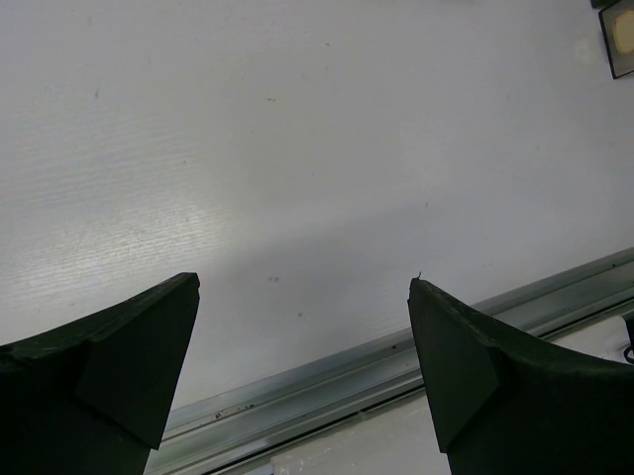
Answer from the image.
Work out whether the spot at <178, 341> or the spot at <430, 116> is the more distant one.
a: the spot at <430, 116>
b: the spot at <178, 341>
a

Need depth of the spot at <177, 294> from the camera.
a: 13 cm
b: 27 cm
c: 56 cm
a

The spot at <177, 455> vs the spot at <413, 304>: is the first one farther from the camera?
a: No
b: Yes
b

How far does the spot at <546, 173> lie from the point of view of this shot?
a: 41 cm
b: 143 cm
c: 77 cm
a

depth of the spot at <482, 254>
a: 93 cm
b: 61 cm
c: 143 cm
d: 39 cm
d

